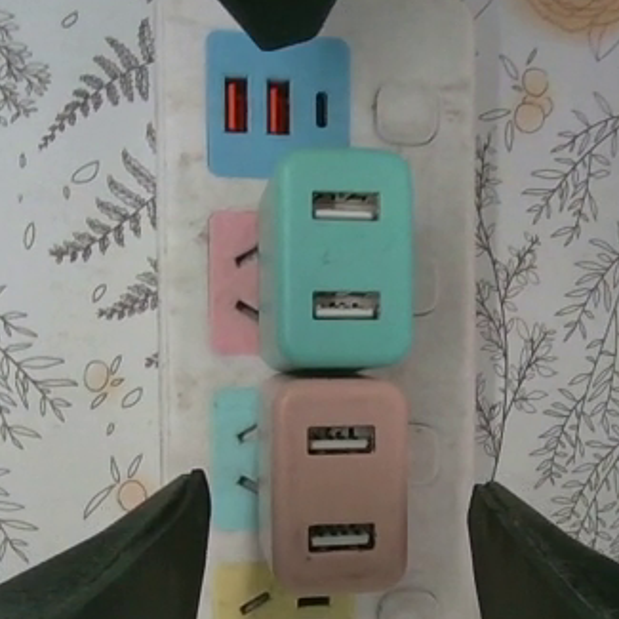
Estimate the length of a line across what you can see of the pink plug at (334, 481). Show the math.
True size ≈ 4.0 cm
Opposite edges: (334, 378), (334, 593)
Size in pixels = 593 - 378 = 215 px
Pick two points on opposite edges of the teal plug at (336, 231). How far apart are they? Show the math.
True size ≈ 4.0 cm
Opposite edges: (336, 149), (336, 368)
Size in pixels = 368 - 149 = 219 px
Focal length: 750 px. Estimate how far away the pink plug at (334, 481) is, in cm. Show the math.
Depth = focal length × true size / size in pixels = 750 × 4.0 / 215 = 14.0 cm
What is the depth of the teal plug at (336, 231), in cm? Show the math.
Depth = focal length × true size / size in pixels = 750 × 4.0 / 219 = 13.7 cm
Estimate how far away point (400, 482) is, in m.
0.139
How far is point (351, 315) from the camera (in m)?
0.138
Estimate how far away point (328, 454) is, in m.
0.137
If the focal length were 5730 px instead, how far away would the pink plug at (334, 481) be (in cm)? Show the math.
Depth = focal length × true size / size in pixels = 5730 × 4.0 / 215 = 106.6 cm
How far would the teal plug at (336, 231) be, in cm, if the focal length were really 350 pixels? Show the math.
Depth = focal length × true size / size in pixels = 350 × 4.0 / 219 = 6.4 cm
